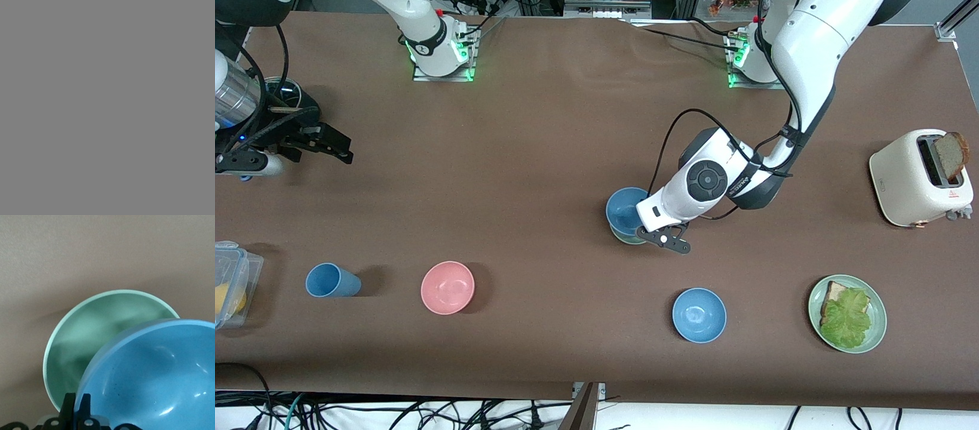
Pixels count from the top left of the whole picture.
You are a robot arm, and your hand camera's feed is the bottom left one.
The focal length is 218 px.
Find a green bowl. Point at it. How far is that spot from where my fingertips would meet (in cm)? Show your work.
Where the fingertips would meet: pixel (77, 406), depth ≈ 16.4 cm
Green bowl: pixel (83, 339), depth ≈ 21.6 cm
Ahead = object depth - fingertip depth = 21.6 - 16.4 = 5.2 cm
Right of the fingertips ≈ 0.3 cm
Down from the fingertips ≈ -4.8 cm
Straight-line distance = sqrt(ahead^2 + right^2 + down^2) = sqrt(5.2^2 + 0.3^2 + (-4.8)^2) = 7.1 cm
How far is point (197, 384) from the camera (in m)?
0.18
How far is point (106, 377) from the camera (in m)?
0.18
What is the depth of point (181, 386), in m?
0.18
